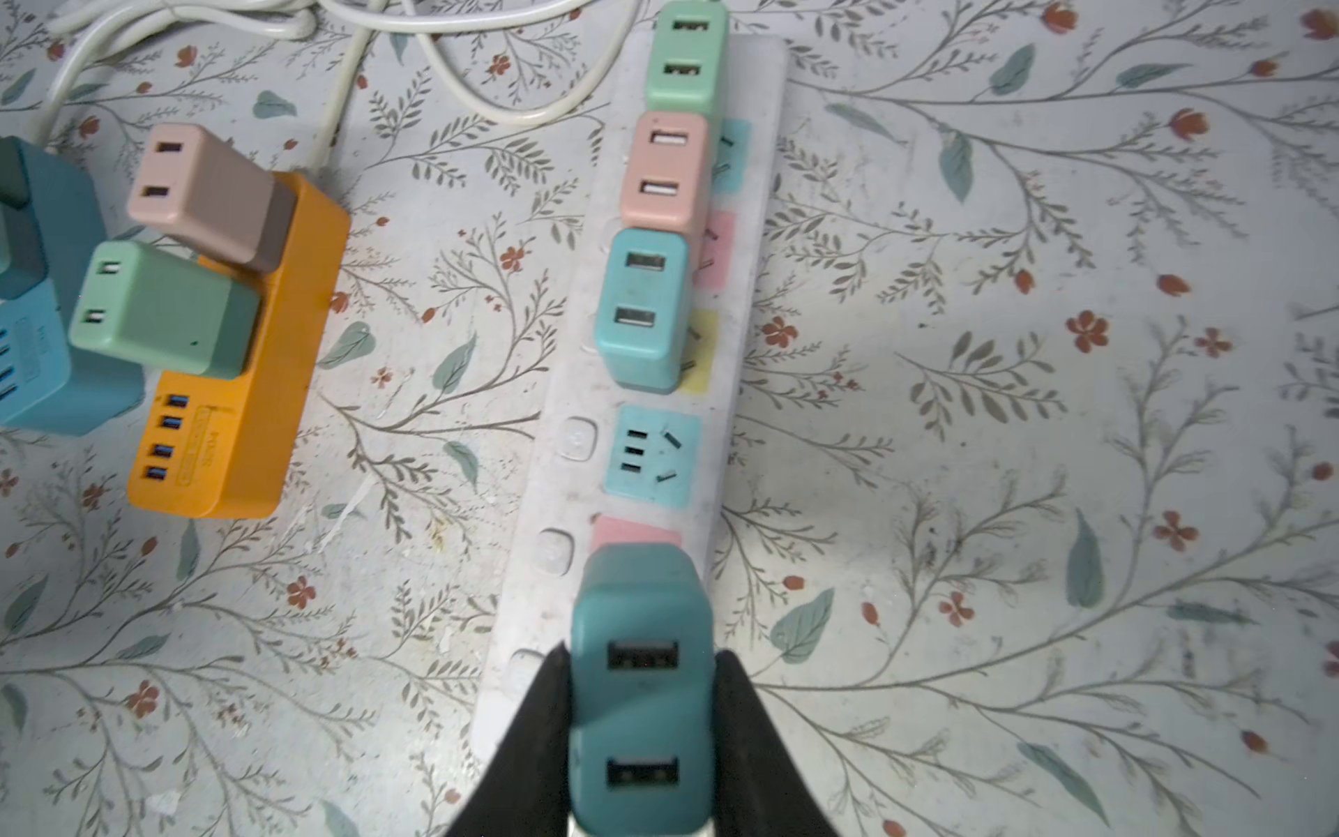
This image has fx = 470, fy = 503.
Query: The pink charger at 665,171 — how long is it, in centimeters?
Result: 4.0 cm
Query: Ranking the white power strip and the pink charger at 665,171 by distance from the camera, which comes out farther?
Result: The white power strip
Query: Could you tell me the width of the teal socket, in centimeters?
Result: 3.4 cm
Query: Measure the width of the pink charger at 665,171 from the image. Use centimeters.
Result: 2.8 cm
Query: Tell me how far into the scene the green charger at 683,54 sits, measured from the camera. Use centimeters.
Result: 16.2 cm
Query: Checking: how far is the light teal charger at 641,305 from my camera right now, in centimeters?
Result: 14.7 cm
